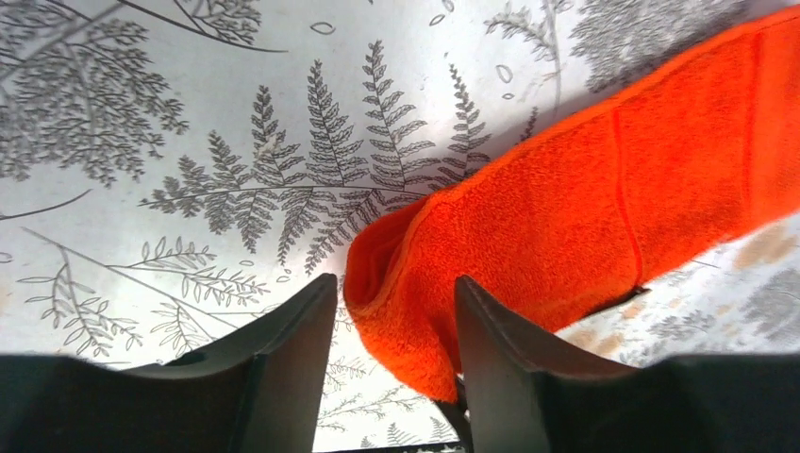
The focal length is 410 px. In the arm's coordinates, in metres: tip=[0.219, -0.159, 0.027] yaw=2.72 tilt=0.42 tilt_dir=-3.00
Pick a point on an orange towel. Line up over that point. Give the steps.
Orange towel: pixel (659, 174)
Going straight down, the gripper lands at: (389, 274)
Error right in the image: about 0.138 m
Error up in the image: about 0.013 m
Image right, in the arm's axes = (cos(yaw), sin(yaw)) = (cos(2.72), sin(2.72)) = (-0.912, 0.409)
Image up, in the arm's axes = (-sin(yaw), cos(yaw)) = (-0.409, -0.912)
Move = error right * image right + error up * image up = 0.138 * (-0.912, 0.409) + 0.013 * (-0.409, -0.912) = (-0.131, 0.045) m
Goal = tip + move = (0.219, -0.159) + (-0.131, 0.045) = (0.088, -0.114) m
Length of the move = sqrt((-0.131)^2 + 0.045^2) = 0.139 m
Lined up before the move (within 0.02 m)? 0.139 >= 0.02, so no
